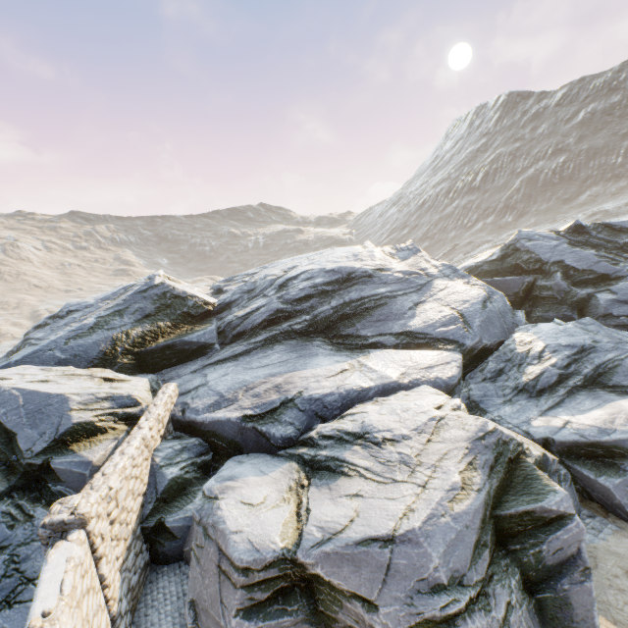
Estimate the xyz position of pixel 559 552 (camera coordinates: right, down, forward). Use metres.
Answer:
(4.10, 3.99, 5.24)

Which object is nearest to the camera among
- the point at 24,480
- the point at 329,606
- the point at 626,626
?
the point at 329,606

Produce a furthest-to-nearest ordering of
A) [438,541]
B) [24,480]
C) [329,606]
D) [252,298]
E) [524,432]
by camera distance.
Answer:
1. [252,298]
2. [524,432]
3. [24,480]
4. [329,606]
5. [438,541]

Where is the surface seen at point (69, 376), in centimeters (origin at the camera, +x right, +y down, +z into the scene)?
(-785, 200, 1007)

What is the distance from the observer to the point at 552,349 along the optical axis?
11320mm

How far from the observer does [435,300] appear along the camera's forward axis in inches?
549

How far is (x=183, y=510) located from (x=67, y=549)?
340cm

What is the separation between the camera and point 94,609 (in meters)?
5.00

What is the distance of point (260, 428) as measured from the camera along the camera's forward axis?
8.67 meters

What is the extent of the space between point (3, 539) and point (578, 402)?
49.2 feet

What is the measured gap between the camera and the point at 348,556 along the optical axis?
475 cm

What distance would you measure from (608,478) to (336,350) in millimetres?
8418

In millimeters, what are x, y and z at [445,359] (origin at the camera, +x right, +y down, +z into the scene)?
(4334, 1499, 10312)

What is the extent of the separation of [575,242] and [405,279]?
9.98 meters

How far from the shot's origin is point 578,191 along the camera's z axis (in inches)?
2532

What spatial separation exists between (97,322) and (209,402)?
260 inches

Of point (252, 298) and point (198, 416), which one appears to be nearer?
point (198, 416)

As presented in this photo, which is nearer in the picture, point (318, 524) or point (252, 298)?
point (318, 524)

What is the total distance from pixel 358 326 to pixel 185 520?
9.07 metres

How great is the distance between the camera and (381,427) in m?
7.11

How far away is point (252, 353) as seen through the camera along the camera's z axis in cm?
1316

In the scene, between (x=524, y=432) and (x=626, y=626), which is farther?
(x=524, y=432)

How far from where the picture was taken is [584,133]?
69812 millimetres
